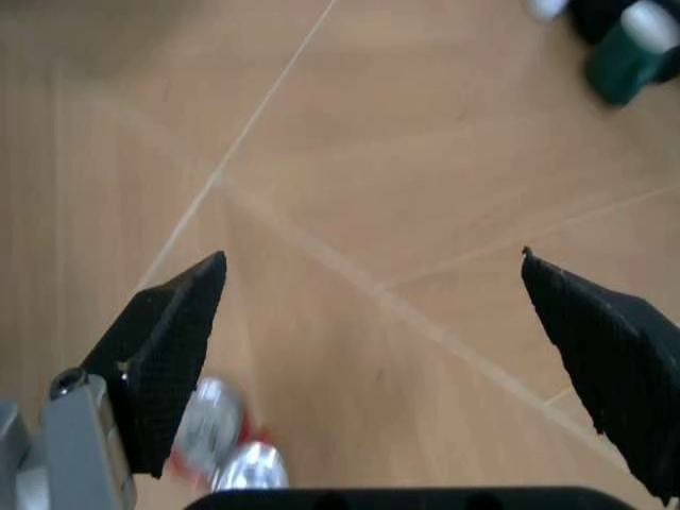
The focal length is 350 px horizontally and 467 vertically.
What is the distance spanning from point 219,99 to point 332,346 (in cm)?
27.1

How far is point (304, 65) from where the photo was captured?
1.583 ft

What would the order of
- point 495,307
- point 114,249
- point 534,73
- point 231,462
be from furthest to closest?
1. point 534,73
2. point 495,307
3. point 114,249
4. point 231,462

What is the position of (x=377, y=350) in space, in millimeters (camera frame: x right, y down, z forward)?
(44, 72, 366)

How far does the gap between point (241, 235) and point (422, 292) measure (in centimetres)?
21.0

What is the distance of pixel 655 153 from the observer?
59.4 cm

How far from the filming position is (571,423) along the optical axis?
0.389 meters

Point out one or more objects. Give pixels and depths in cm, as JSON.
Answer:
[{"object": "can", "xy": [218, 447], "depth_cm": 26.3}]

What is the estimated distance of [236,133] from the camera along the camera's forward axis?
0.420 m

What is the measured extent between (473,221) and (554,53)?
37.5 cm

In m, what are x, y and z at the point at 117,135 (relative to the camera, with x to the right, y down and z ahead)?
(-0.244, -0.104, 0.384)

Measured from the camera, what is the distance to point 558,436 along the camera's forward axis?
0.381 metres

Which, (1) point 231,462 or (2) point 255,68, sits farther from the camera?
(2) point 255,68

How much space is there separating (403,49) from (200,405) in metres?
0.478

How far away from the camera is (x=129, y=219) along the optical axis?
13.91 inches

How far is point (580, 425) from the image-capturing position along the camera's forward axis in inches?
15.40

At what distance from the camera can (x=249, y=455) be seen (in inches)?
10.06

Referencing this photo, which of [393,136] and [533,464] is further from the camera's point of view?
[393,136]
